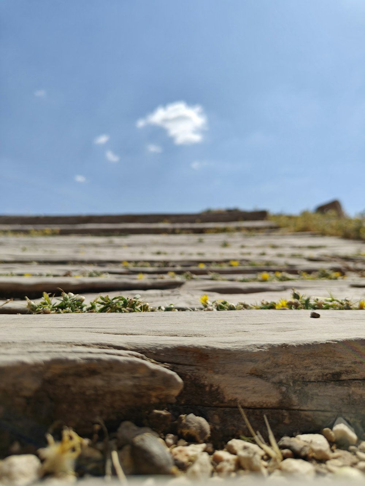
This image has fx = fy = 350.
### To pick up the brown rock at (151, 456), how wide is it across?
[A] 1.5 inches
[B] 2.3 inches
[A] 1.5 inches

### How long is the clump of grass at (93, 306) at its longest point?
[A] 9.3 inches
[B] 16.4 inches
[A] 9.3 inches

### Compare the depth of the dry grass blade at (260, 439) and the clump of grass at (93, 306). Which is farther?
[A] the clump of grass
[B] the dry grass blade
[A] the clump of grass

